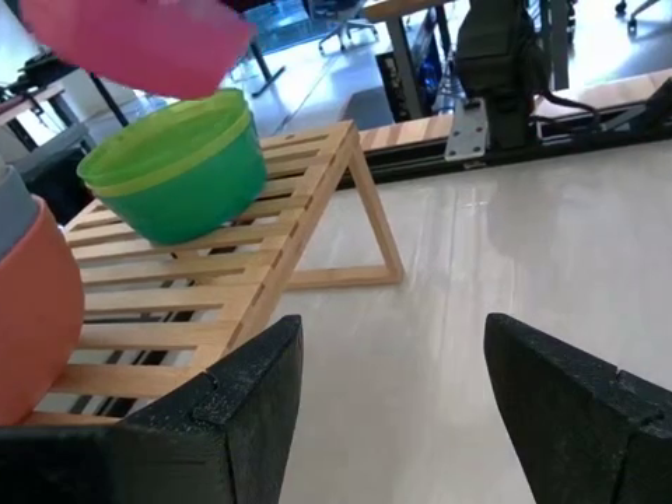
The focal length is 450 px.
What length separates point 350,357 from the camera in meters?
0.430

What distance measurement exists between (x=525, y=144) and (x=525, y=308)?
0.869 feet

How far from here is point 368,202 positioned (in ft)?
1.348

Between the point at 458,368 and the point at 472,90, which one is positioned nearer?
the point at 458,368

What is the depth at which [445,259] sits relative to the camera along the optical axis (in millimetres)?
492

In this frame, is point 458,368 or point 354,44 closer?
point 458,368

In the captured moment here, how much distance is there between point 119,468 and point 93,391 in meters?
0.215

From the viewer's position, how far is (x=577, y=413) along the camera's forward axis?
0.069m

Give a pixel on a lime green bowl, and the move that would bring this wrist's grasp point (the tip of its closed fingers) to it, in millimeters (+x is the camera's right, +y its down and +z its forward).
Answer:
[174, 177], offset (-111, -65, 168)

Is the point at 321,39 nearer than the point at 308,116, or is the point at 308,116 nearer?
the point at 308,116

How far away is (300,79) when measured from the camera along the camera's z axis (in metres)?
3.789

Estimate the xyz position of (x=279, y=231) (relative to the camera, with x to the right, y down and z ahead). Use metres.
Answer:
(-0.035, -0.012, 0.281)

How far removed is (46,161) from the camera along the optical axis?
2.893 m

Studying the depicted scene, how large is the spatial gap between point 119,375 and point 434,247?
373 mm

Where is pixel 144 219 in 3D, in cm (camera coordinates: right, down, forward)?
(-12.3, -2.1, 29.6)

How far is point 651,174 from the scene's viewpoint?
0.480 metres

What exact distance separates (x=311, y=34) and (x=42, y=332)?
4248mm

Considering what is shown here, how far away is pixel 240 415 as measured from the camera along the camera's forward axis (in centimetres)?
6.4
